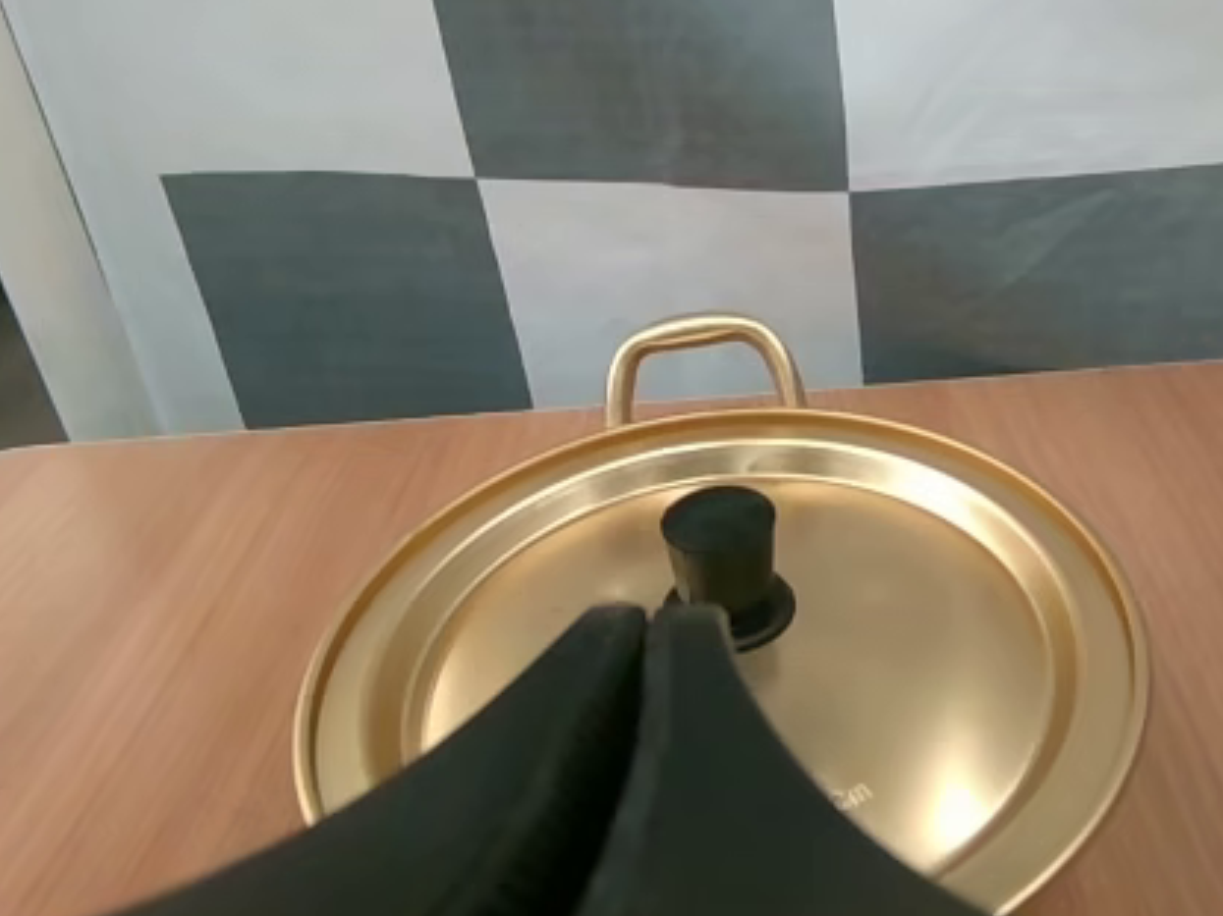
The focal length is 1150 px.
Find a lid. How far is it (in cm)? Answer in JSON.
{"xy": [965, 634], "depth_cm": 24.3}
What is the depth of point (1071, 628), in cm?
23.5
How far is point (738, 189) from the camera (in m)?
0.454
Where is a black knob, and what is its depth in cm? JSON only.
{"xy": [723, 552], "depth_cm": 22.9}
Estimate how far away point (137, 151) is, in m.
0.508
